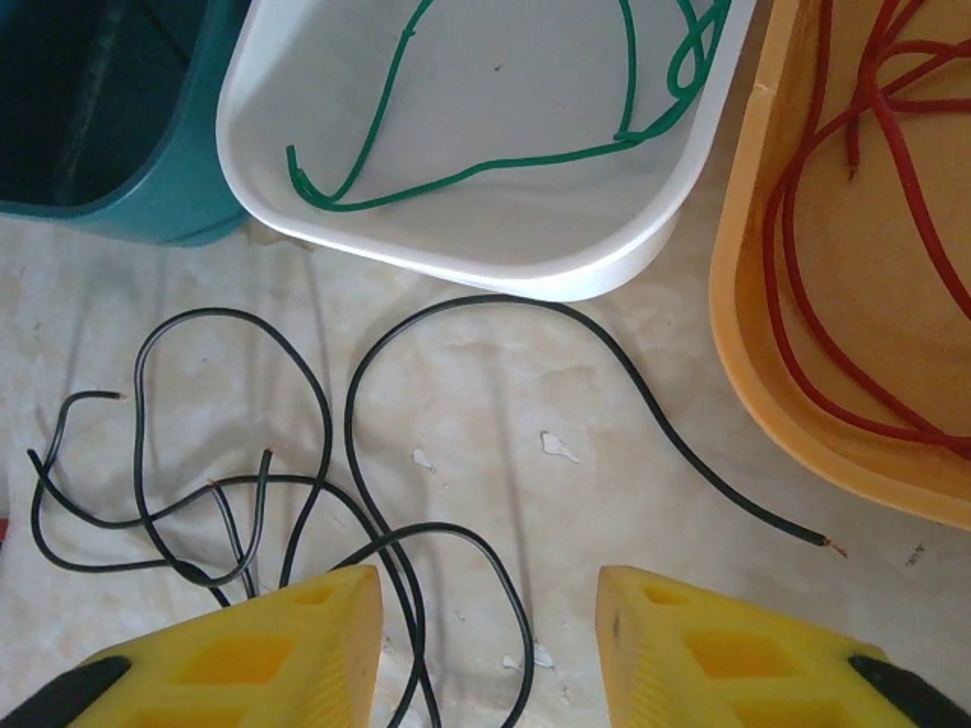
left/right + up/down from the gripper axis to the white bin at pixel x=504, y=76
right: 0.8 cm, then up: 7.5 cm
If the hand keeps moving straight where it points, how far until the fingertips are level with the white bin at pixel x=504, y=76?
approx. 20.1 cm
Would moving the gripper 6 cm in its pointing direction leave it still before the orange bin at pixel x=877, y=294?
yes
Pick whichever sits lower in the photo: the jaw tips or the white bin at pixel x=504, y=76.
the jaw tips
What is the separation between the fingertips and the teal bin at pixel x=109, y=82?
approx. 35.5 cm
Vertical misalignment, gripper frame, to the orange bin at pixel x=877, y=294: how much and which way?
up: 1.3 cm
